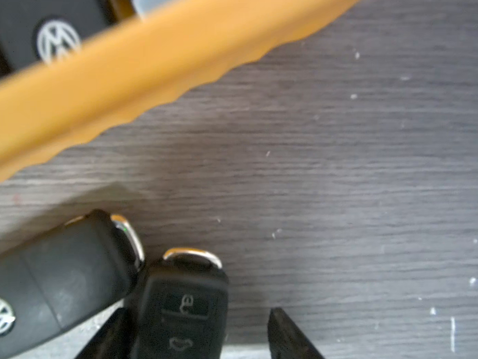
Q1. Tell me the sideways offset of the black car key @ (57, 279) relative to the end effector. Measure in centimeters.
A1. Left 4.9 cm.

